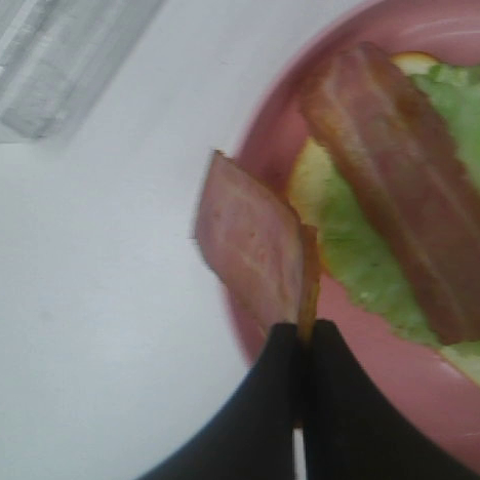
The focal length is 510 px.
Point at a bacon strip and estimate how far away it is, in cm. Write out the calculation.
Position in the image: (479, 286)
Endpoints: (375, 228), (465, 168)
Size in pixels = sqrt((465 - 375)**2 + (228 - 168)**2) = 108 px
Real size ~ 4.2 cm
Depth = focal length * real size / size in pixels = 510 * 4.2 / 108 = 19.8 cm
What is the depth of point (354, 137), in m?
0.204
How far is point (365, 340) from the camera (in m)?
0.237
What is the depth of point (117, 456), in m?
0.253
